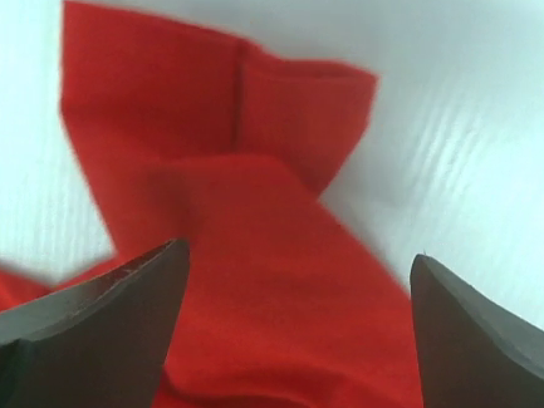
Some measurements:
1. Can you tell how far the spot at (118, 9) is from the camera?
I'd say 0.147 m.
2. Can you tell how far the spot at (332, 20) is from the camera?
I'd say 0.146 m.
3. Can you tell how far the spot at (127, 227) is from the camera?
I'd say 0.164 m.
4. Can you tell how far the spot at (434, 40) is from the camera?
I'd say 0.145 m.
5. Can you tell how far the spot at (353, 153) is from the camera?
I'd say 0.159 m.
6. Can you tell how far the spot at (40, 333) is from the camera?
I'd say 0.079 m.
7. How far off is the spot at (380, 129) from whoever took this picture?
Maybe 0.155 m.
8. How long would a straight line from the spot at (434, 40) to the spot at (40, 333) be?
I'd say 0.128 m.
